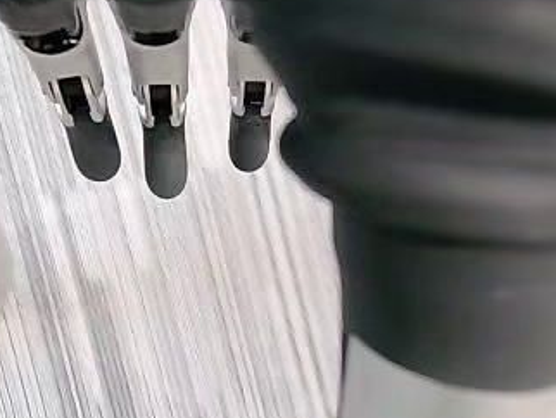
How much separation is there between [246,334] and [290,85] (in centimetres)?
64.3

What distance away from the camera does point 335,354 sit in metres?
0.773

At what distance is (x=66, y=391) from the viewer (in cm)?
52.0

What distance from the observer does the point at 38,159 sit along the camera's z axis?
1.806 ft

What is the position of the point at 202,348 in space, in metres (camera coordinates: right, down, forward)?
(-0.093, 0.173, 0.636)

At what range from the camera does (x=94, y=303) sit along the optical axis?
559 mm

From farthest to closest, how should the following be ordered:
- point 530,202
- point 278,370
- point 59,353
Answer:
point 278,370
point 59,353
point 530,202

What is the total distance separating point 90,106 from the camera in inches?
5.50

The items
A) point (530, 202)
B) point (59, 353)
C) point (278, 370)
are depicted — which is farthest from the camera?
point (278, 370)

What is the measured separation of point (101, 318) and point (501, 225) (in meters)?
0.564

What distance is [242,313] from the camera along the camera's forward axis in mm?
683

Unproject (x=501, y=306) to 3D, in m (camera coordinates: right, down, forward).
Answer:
(0.023, 0.010, 0.059)

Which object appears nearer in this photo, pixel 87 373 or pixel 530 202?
pixel 530 202

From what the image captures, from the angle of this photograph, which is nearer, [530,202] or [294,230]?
[530,202]

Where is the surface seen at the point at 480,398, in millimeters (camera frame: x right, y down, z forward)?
(23, 22, 64)

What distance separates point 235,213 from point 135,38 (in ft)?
1.972

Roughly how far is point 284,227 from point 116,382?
0.324 meters

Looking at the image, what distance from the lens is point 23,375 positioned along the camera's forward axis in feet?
1.621

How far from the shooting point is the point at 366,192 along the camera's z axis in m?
0.058

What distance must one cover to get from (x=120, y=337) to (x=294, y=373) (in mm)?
263

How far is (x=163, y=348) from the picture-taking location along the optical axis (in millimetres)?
601

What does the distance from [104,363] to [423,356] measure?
555mm

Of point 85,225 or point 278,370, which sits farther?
point 278,370
